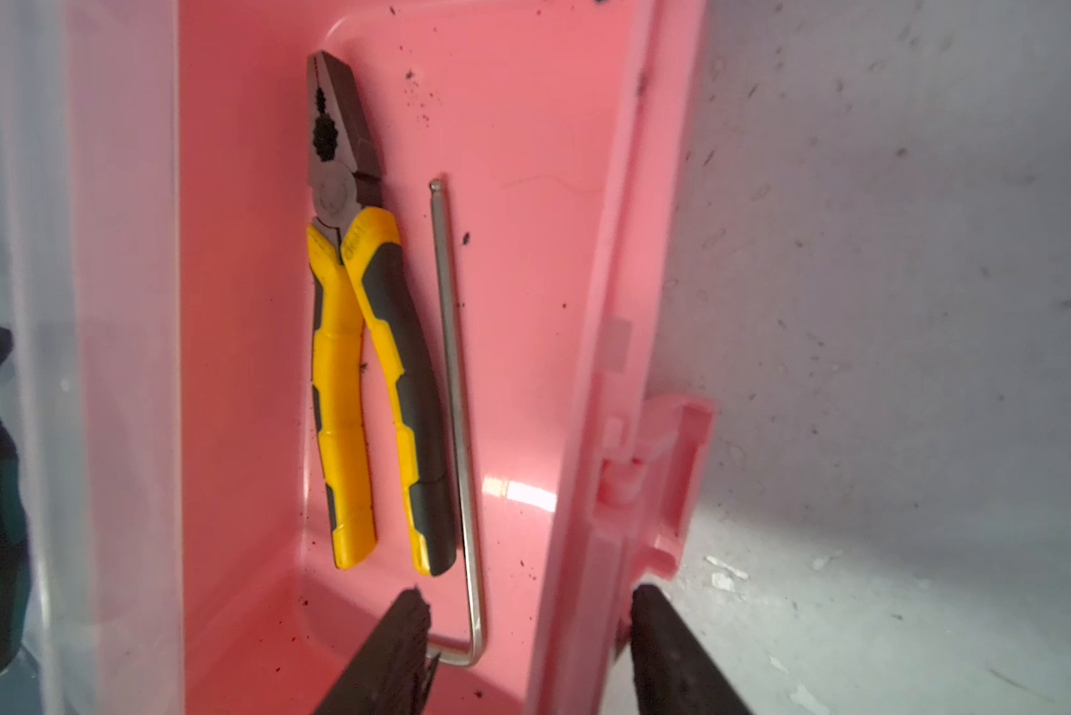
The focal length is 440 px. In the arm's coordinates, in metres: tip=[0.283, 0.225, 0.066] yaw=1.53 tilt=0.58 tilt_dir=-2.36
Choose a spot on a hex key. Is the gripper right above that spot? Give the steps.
Hex key: pixel (457, 415)
Where the gripper would land: (593, 521)
Gap right in the picture: about -0.047 m
Gap up in the picture: about 0.030 m
Picture right, in the arm's axes = (cos(yaw), sin(yaw)) = (cos(1.53), sin(1.53)) = (0.041, 0.999)
Picture up, in the arm's axes = (-sin(yaw), cos(yaw)) = (-0.999, 0.041)
Move = gap right * picture right + gap up * picture up = -0.047 * (0.041, 0.999) + 0.030 * (-0.999, 0.041) = (-0.032, -0.046) m
Target = tip + move = (0.283, 0.225) + (-0.032, -0.046) = (0.251, 0.179) m
Length of the move = sqrt((-0.032)^2 + (-0.046)^2) = 0.056 m
Lined up (within 0.02 m)? 0.056 >= 0.02, so no
